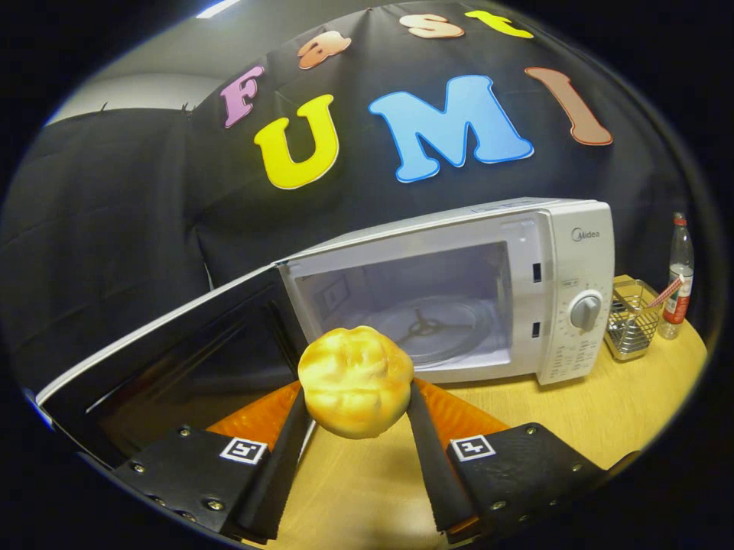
Find the distance between the orange mat seen at (458,412) and the camera.
=> approx. 91 mm
Relative to the camera, is the spot at (566,357) nearer than the spot at (241,192)?
=> yes
Depth reading at the spot at (436,450)?
=> approx. 64 mm
Based on this photo, what's the distance between the orange mat seen at (458,412) and the spot at (566,357)?
=> approx. 224 mm
Find the difference in distance from the camera, the spot at (261,173) versus the spot at (569,320).
=> approx. 496 mm
what depth is the spot at (479,296) at
=> approx. 478 mm
What's the camera's distance to the spot at (533,242)?
=> approx. 199 mm
